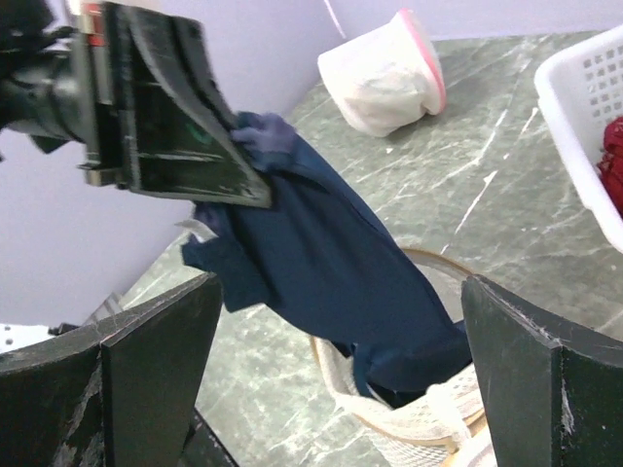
Checking alignment with the blue fabric at (305, 257): does the arm go left or right?
A) right
B) left
Answer:
B
Please estimate how far the blue fabric at (305, 257) lies ahead of the gripper tips along its pointing axis.
A) 6.6 centimeters
B) 14.7 centimeters
C) 9.8 centimeters
Answer:
A
